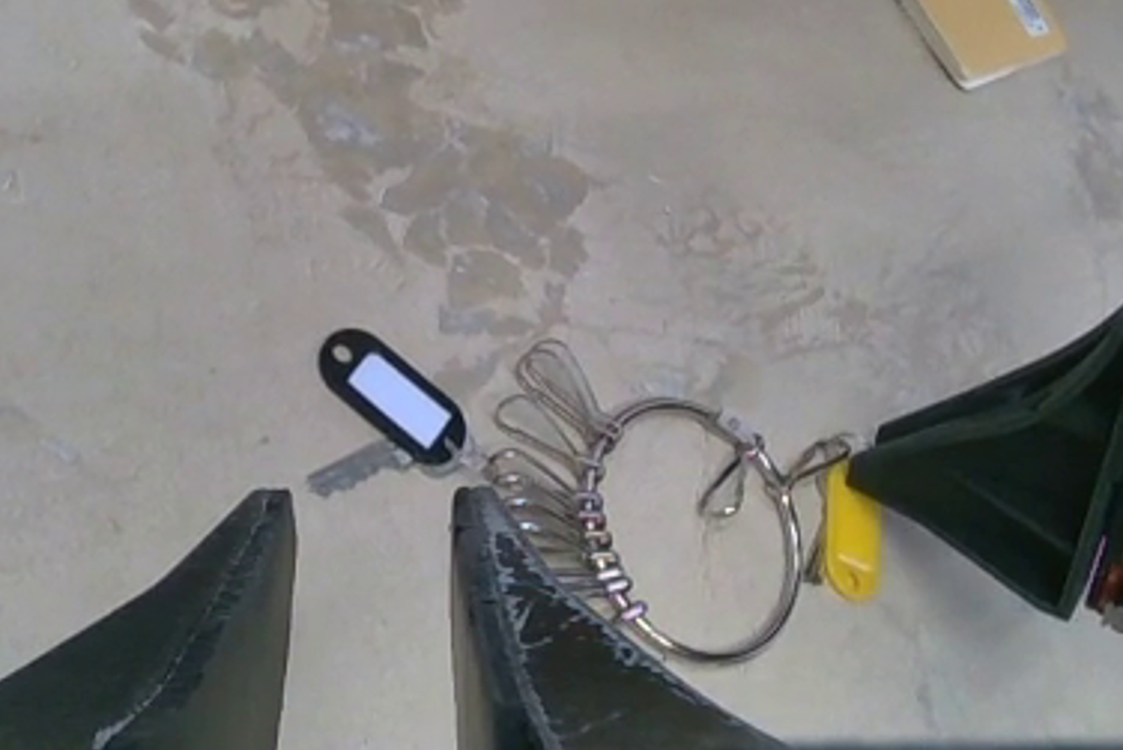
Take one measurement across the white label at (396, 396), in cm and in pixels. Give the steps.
Physical size ≈ 2.9 cm
Opposite edges: (360, 367), (439, 431)
Size in pixels = √((439 - 360)² + (431 - 367)²) = 102 px
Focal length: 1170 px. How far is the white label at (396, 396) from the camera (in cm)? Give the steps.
Distance = focal length · physical size / size in pixels = 1170 · 2.9 / 102 = 33.3 cm
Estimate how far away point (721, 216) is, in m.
0.43
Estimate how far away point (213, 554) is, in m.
0.12
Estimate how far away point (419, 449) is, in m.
0.33
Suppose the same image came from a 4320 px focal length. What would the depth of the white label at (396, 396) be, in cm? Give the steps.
Distance = focal length · physical size / size in pixels = 4320 · 2.9 / 102 = 122.8 cm
